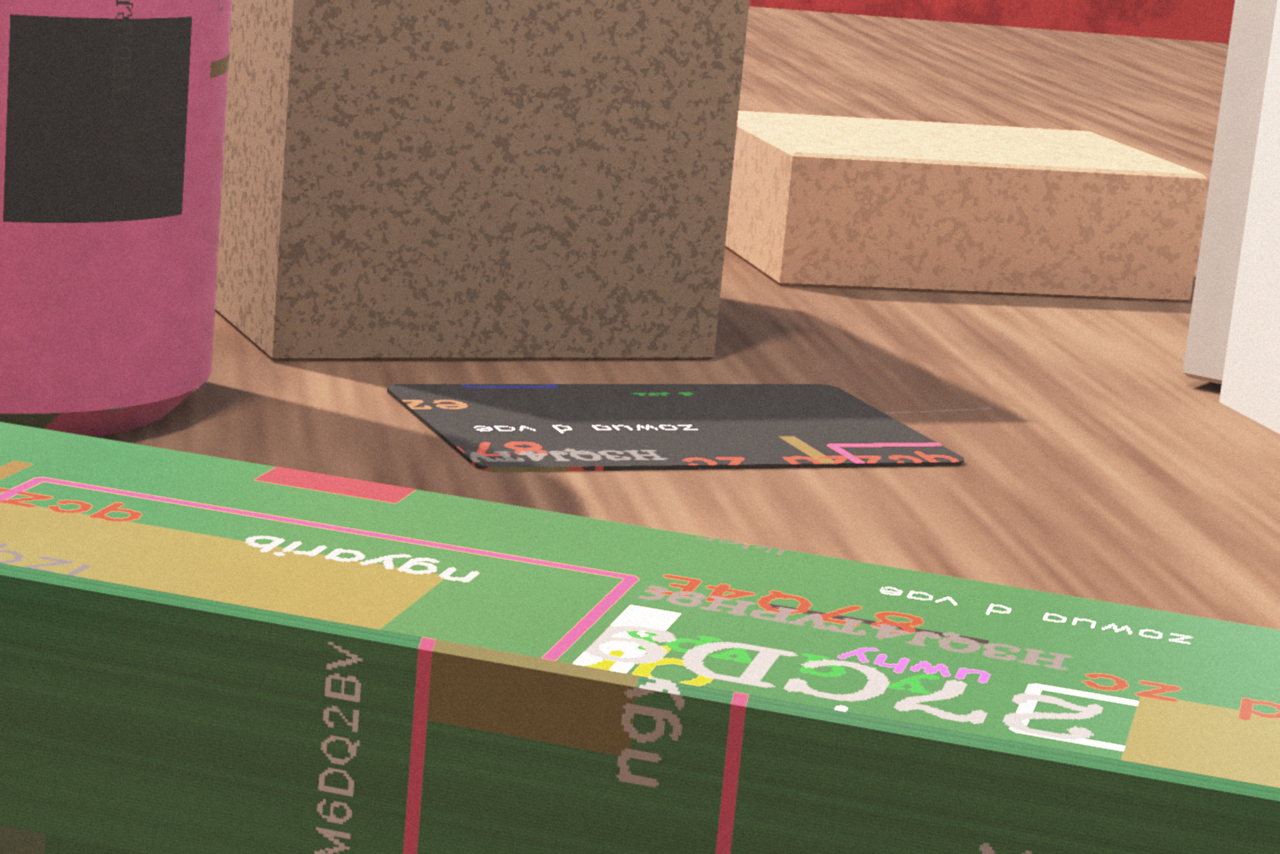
**Question:** how far away is the card located at [665, 427] from the point at [292, 566]
Round it.
**Answer:** 8in

**Question:** I need the actual distance from the box located at [960, 209] to the point at [68, 170], not the on-screen one. Round it.
**Answer:** 10in

**Question:** Work out whether the card located at [665, 427] or the box located at [960, 209] is the more distant one.
**Answer:** The box

**Question:** For this image, determine the depth of the point at [33, 287]. Round it.
**Answer:** 16in

